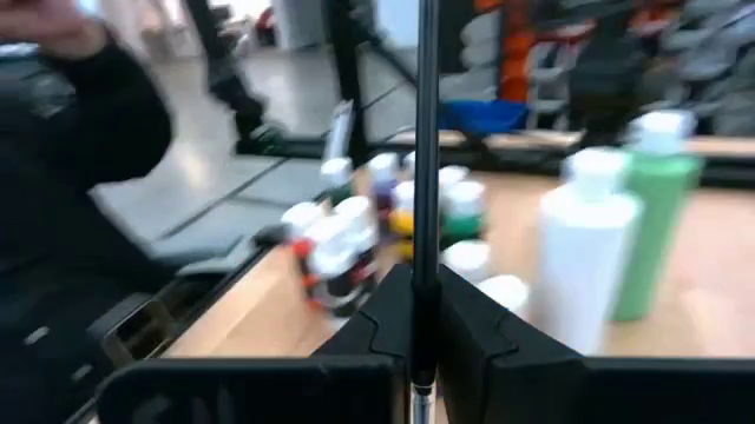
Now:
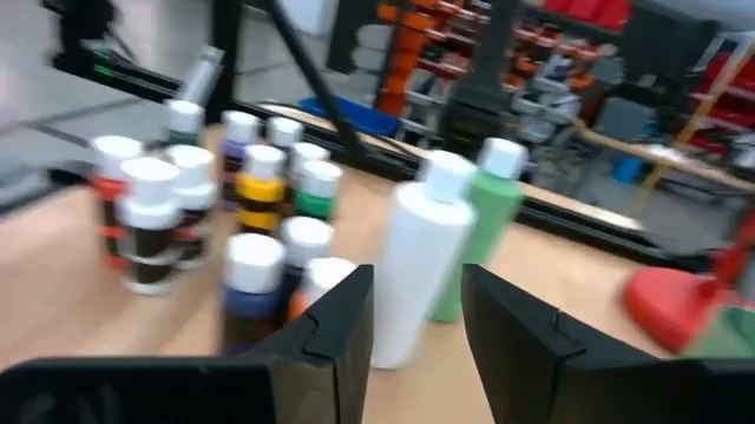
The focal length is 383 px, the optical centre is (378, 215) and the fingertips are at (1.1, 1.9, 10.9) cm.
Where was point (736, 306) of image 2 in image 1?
out of view
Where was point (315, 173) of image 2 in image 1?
[459, 197]
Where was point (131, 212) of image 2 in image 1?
[320, 264]
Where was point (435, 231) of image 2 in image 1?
[596, 234]
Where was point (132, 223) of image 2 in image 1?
[322, 272]
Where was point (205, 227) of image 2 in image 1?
[374, 263]
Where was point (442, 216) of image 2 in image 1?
[601, 217]
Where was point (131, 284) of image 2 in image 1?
[330, 324]
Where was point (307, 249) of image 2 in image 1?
[469, 273]
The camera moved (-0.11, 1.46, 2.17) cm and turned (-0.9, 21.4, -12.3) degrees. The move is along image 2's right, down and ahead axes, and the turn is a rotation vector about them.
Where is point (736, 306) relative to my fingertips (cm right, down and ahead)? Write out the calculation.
Match in image 1: out of view, so can't triangulate
Depth ≈ 24.7 cm
Right of the camera ≈ 23.4 cm
Down from the camera ≈ 6.0 cm
From the fingertips = (right, down, depth) - fingertips = (23.4, 6.0, 24.7) - (1.1, 1.9, 10.9) = (22.3, 4.1, 13.8) cm
Between the fingers? no
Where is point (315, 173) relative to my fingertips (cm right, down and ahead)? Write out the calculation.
Match in image 1: (459, 197)
Lens distortion: small
Corrected for the turn = (459, 197) rotated by (0.9, -21.4, 12.3) degrees = (318, 193)
Parallax in y = 193 - 173 = 20 px
Pixels from centre = 193 - 215 = -22 px
Depth = (focal length × move down - pixels from centre × move ahead) / parallax = (383 × 1.46 - (-22) × 2.17) / 20 = (559.18 - (-47.74)) / 20 = 606.92 / 20 = 30.3 cm
Right of the camera = (x - centre x) × depth / focal length = (315 - 378) × 30.3 / 383 = -5.0 cm
Down from the camera = (y - centre y) × depth / focal length = (173 - 215) × 30.3 / 383 = -3.3 cm
From the fingertips = (right, down, depth) - fingertips = (-5.0, -3.3, 30.3) - (1.1, 1.9, 10.9) = (-6.1, -5.2, 19.4) cm
Between the fingers? no
